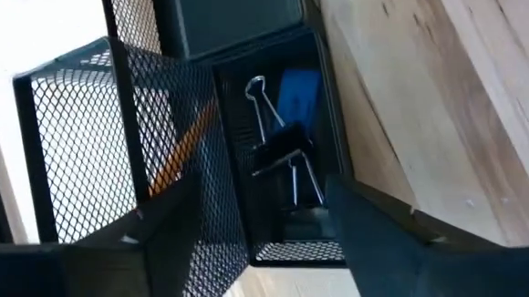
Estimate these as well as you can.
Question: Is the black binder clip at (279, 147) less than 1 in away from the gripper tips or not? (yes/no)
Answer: No

